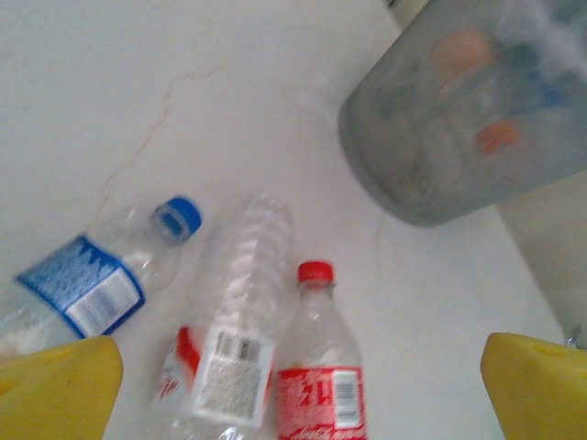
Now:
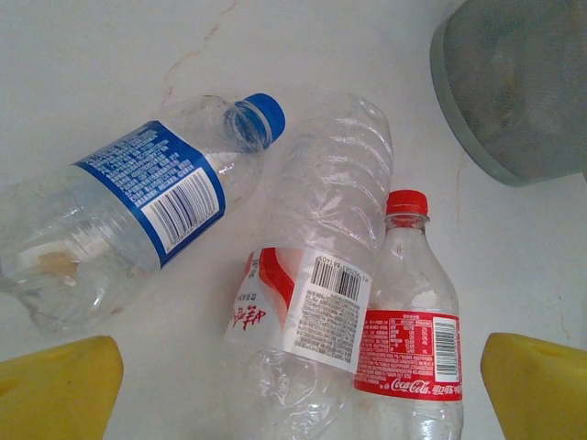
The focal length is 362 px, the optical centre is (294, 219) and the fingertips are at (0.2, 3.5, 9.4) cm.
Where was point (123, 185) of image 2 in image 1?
[53, 291]
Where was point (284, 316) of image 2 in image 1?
[191, 385]
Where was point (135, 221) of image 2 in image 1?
[63, 319]
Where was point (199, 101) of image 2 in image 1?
[122, 213]
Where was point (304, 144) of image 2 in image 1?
[216, 234]
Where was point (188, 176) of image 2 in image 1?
[108, 277]
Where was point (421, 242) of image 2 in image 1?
[328, 304]
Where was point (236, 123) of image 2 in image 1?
[154, 226]
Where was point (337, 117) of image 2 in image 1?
[243, 210]
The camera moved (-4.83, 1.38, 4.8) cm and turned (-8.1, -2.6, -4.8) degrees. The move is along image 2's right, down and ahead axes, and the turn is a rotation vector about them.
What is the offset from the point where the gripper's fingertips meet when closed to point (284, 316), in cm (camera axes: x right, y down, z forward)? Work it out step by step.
In image 1: (191, 385)
Lens distortion: small
With the camera's turn undone = (191, 385) rotated by (8.1, 2.6, 4.8) degrees = (203, 317)
Disparity in x = 203 - 284 = -81 px
Pixels from centre = 203 - 294 = -91 px
Depth = (focal length * move right - pixels from centre * move ahead) / disparity = (362 * (-4.83) - (-91) * 4.8) / (-81) = (-1748.46 - (-436.8)) / (-81) = -1311.66 / (-81) = 16.2 cm
Right of the camera = (x - centre x) * depth / focal length = (284 - 294) * 16.2 / 362 = -0.4 cm
Down from the camera = (y - centre y) * depth / focal length = (316 - 219) * 16.2 / 362 = 4.3 cm
From the fingertips = (right, down, depth) - fingertips = (-0.4, 4.3, 16.2) - (0.2, 3.5, 9.4) = (-0.6, 0.8, 6.8) cm
Between the fingers? no
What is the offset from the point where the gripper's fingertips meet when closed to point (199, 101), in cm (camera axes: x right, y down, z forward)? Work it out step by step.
In image 1: (122, 213)
Lens distortion: small
With the camera's turn undone = (122, 213) rotated by (8.1, 2.6, 4.8) degrees = (143, 148)
Disparity in x = 143 - 199 = -56 px
Pixels from centre = 143 - 294 = -151 px
Depth = (focal length * move right - pixels from centre * move ahead) / disparity = (362 * (-4.83) - (-151) * 4.8) / (-56) = (-1748.46 - (-724.8)) / (-56) = -1023.66 / (-56) = 18.3 cm
Right of the camera = (x - centre x) * depth / focal length = (199 - 294) * 18.3 / 362 = -4.8 cm
Down from the camera = (y - centre y) * depth / focal length = (101 - 219) * 18.3 / 362 = -6.0 cm
From the fingertips = (right, down, depth) - fingertips = (-4.8, -6.0, 18.3) - (0.2, 3.5, 9.4) = (-5.0, -9.5, 8.9) cm
Between the fingers? no
